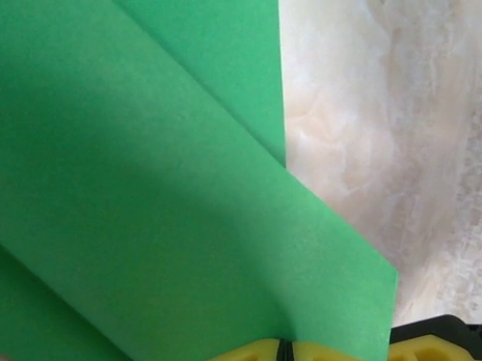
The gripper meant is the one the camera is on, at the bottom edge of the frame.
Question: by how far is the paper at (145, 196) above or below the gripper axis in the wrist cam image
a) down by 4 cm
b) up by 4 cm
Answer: b) up by 4 cm

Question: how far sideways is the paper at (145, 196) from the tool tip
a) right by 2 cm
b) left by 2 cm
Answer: b) left by 2 cm

